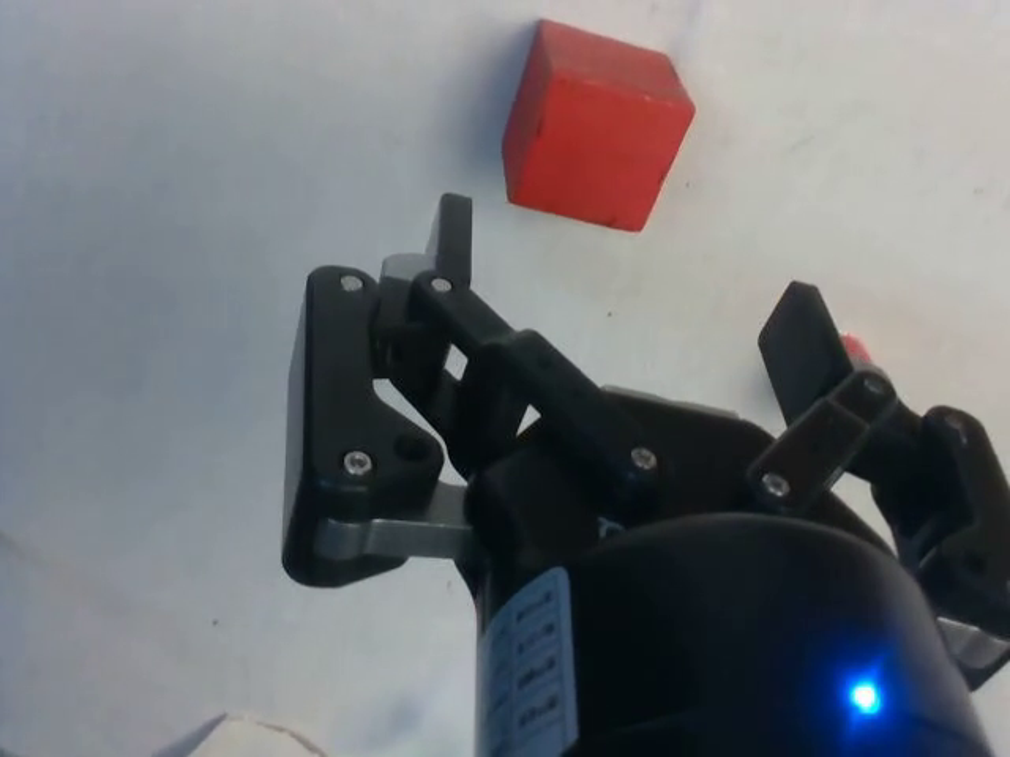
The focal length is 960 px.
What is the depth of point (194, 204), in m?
0.386
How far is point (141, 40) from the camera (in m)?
0.346
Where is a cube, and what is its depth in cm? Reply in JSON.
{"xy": [595, 125], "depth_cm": 32.1}
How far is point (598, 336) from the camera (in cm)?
43.6
